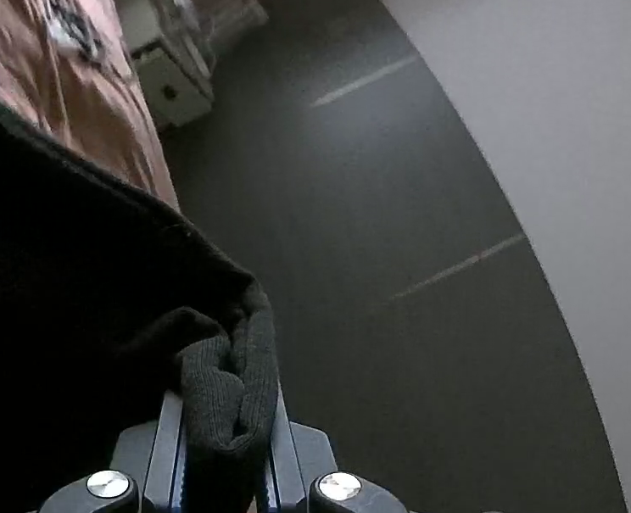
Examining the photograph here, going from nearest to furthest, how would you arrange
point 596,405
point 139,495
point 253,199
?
point 139,495, point 596,405, point 253,199

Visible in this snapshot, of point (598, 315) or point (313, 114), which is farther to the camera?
point (313, 114)

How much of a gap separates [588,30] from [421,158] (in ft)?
2.913

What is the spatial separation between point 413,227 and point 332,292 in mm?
329

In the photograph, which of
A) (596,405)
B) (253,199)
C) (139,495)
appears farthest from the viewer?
(253,199)

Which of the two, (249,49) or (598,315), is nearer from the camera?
(598,315)

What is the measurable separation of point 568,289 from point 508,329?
0.232 m

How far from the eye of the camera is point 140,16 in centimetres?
147.4

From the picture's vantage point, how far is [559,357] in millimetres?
1462

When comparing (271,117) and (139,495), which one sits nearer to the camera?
(139,495)

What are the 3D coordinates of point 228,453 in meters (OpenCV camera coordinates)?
(-0.014, 0.034, 0.084)

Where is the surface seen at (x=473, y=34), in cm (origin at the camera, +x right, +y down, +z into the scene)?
(61.0, -79.8, 174.0)

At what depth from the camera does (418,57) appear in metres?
1.756

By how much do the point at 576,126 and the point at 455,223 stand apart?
57.2 centimetres

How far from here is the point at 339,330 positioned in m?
1.611

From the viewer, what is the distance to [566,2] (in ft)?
5.592

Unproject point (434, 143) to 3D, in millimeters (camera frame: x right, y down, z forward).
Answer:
(404, -367, 1679)

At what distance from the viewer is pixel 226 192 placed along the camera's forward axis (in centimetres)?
177.5

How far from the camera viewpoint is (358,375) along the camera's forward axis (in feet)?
5.148

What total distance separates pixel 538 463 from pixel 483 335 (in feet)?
1.444

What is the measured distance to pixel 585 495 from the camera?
53.16 inches

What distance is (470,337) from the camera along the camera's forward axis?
1.532 m

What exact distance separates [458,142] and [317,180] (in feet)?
1.618
